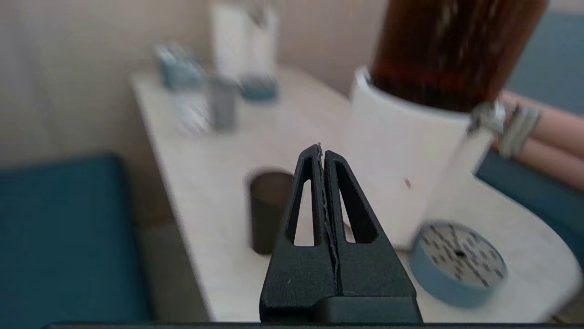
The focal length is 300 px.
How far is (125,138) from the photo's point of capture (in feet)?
3.895

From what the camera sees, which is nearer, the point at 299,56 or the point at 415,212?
the point at 415,212

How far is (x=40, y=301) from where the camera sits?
2.077 feet

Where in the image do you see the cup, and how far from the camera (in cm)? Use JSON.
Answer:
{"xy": [267, 213], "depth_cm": 40.2}

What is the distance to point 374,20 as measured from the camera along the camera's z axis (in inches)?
58.68

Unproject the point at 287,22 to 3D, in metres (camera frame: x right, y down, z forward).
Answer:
(-0.024, -0.620, 1.257)

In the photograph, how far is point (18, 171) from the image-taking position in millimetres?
981

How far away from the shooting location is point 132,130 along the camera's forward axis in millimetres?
1183

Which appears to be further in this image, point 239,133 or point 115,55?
point 115,55

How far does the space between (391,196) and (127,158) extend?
1.156m

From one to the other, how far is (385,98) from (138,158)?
1166mm

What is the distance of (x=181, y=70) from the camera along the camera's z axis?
2.319 feet

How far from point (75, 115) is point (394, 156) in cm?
112.5

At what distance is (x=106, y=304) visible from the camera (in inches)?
25.20

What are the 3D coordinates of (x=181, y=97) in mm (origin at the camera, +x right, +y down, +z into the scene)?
(-264, -170, 706)

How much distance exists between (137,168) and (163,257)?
1.336 feet

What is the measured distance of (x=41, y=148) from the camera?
1.045 metres
